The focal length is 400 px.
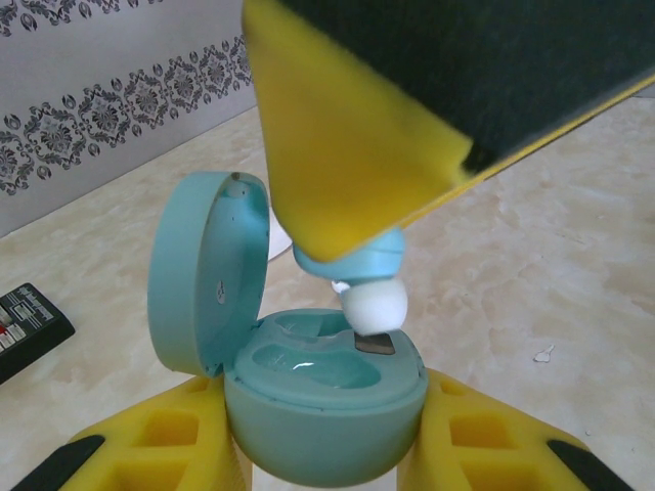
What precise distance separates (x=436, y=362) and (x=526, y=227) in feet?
0.49

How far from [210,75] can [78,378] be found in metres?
0.46

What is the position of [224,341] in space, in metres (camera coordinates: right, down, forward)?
(-0.019, 0.019, 0.081)

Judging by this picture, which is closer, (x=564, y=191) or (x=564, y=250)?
(x=564, y=250)

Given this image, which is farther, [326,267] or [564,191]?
[564,191]

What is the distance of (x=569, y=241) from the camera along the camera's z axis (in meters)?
0.29

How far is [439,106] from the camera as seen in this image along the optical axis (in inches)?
1.58

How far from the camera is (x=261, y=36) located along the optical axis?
0.05 m

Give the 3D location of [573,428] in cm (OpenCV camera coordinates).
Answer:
(11.9, 8.4, 18.7)

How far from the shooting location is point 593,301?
245 millimetres

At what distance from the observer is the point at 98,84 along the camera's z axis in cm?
45.4

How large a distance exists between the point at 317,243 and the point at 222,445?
0.114 feet

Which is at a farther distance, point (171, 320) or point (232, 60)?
point (232, 60)

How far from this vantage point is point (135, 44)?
1.556 ft

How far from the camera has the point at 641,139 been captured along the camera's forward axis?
0.39 m

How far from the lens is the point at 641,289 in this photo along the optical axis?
0.25 meters

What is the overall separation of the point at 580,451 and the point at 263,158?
0.46 m

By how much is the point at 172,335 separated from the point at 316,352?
0.086ft

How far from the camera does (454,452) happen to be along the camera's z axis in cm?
5.8

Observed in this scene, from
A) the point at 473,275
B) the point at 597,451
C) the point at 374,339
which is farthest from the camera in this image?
the point at 473,275

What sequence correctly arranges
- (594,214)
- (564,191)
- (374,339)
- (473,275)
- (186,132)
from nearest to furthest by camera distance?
(374,339)
(473,275)
(594,214)
(564,191)
(186,132)

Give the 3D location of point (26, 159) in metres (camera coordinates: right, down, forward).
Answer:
(-0.307, -0.093, 0.414)

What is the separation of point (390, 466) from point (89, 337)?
276mm
